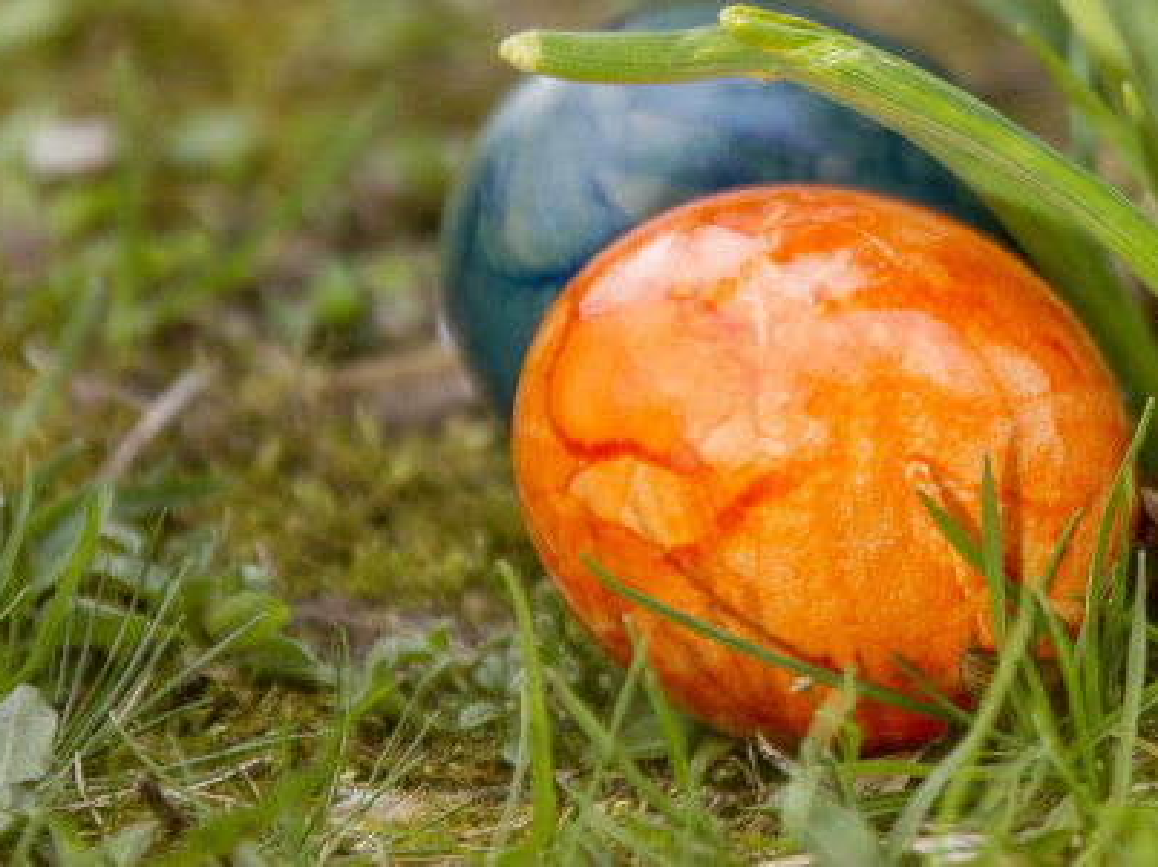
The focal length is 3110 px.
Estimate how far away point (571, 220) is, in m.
0.276
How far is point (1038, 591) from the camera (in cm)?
24.0
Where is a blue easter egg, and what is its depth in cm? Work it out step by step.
Pixel: (632, 177)
Opposite edges: (442, 246), (891, 131)
Apparent size = √((891 − 442)² + (246 − 131)²) = 463 px
Actual size ≈ 4.2 cm
Depth = focal length × actual size ÷ apparent size = 3110 × 4.2 ÷ 463 = 28.2 cm
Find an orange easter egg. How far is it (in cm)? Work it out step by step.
Pixel: (808, 445)
Opposite edges: (514, 468), (1124, 427)
Apparent size = √((1124 − 514)² + (468 − 427)²) = 611 px
Actual size ≈ 4.7 cm
Depth = focal length × actual size ÷ apparent size = 3110 × 4.7 ÷ 611 = 23.9 cm
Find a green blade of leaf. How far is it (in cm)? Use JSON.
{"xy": [972, 159], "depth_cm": 25.2}
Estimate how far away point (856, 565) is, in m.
0.237
